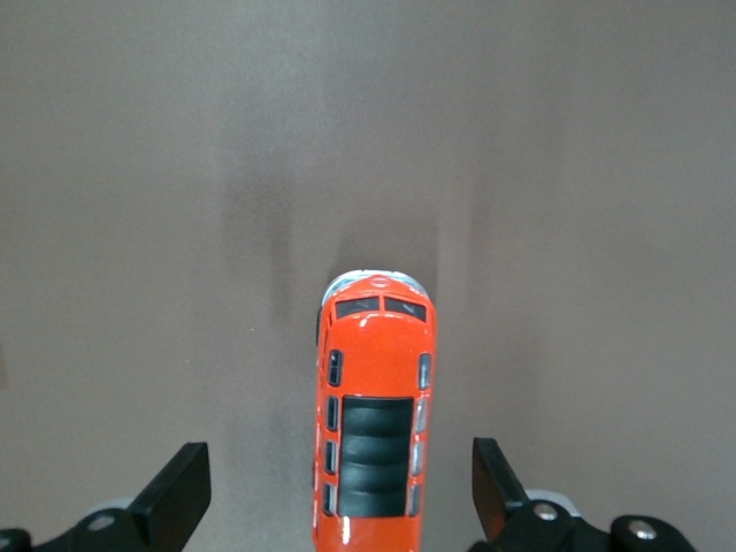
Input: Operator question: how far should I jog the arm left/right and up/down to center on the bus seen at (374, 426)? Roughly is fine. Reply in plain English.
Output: That's 1 cm to the right and 1 cm up.
